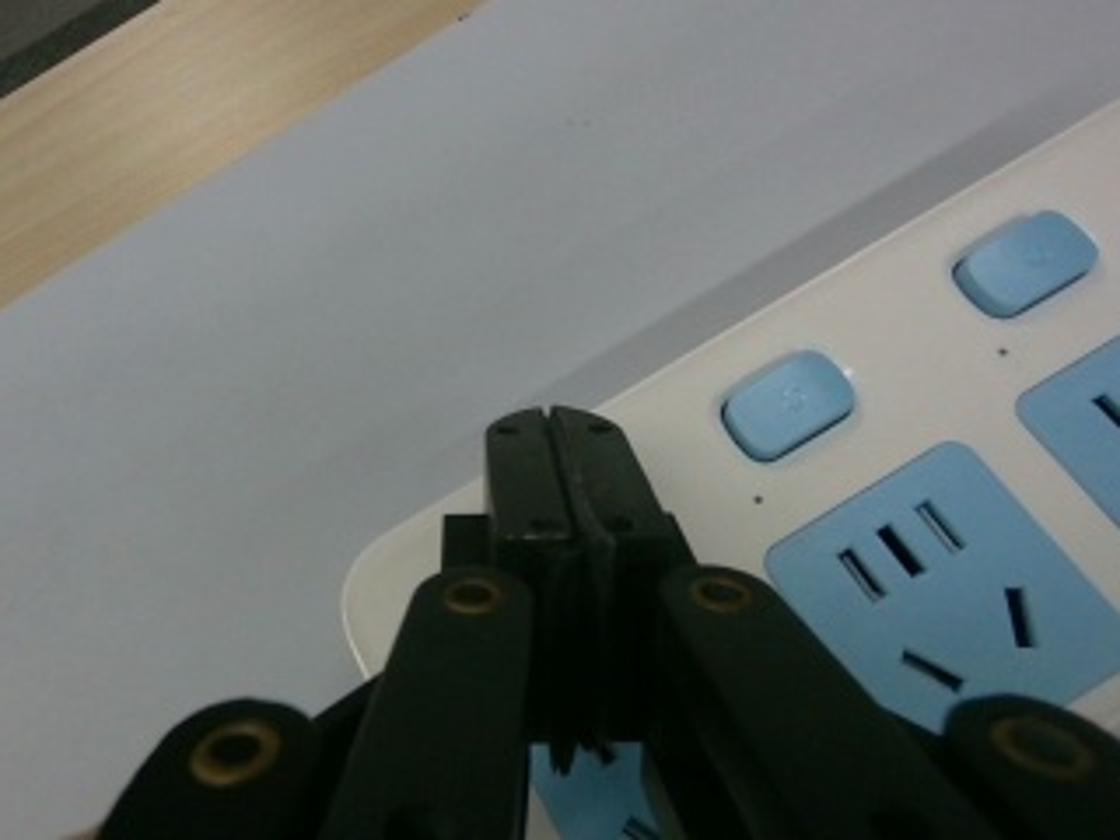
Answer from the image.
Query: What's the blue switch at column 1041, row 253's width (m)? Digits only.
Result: 0.011
